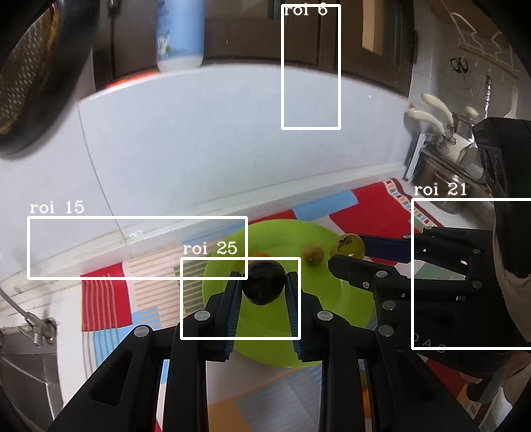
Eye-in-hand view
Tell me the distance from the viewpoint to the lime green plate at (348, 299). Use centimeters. The camera is separated from the lime green plate at (348, 299) by 23.1 centimetres.
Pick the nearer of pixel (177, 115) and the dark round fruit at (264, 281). Of pixel (177, 115) and the dark round fruit at (264, 281), the shallower in depth is the dark round fruit at (264, 281).
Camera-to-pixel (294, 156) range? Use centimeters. Looking through the camera, pixel (294, 156) is about 31.2 centimetres away.
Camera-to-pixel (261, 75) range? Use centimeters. Relative to the camera, pixel (261, 75) sits at a depth of 20.5 centimetres.
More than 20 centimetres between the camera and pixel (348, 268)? Nope.
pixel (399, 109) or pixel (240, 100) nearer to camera Looking at pixel (399, 109) and pixel (240, 100), what sits nearer the lens is pixel (240, 100).
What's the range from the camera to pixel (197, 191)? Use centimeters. The distance from the camera to pixel (197, 191) is 27.3 centimetres.
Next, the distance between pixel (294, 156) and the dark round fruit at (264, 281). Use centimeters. From pixel (294, 156) to the dark round fruit at (264, 281) it is 25.4 centimetres.
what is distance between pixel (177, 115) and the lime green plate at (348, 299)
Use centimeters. A straight line from pixel (177, 115) to the lime green plate at (348, 299) would be 30.4 centimetres long.
